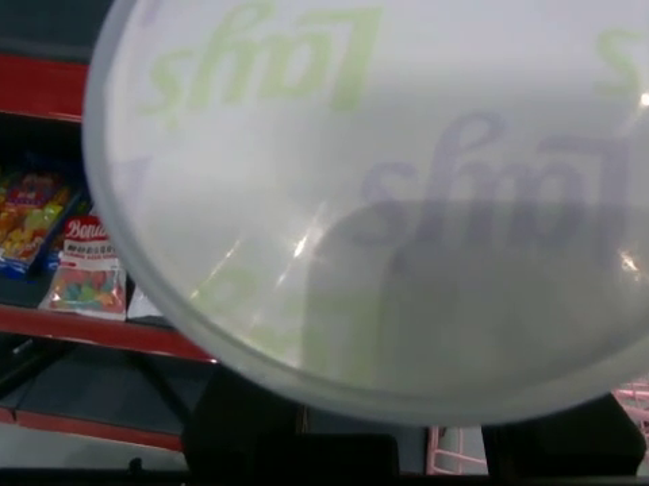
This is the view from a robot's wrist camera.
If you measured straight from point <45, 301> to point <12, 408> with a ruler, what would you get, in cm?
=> 48.6 centimeters.
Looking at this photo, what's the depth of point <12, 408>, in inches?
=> 38.9 inches.
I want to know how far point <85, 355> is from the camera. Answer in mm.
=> 1043 millimeters.
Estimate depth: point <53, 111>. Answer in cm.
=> 33.6 centimeters.
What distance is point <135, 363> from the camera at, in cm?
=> 103.1 centimeters.
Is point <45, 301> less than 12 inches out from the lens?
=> No.
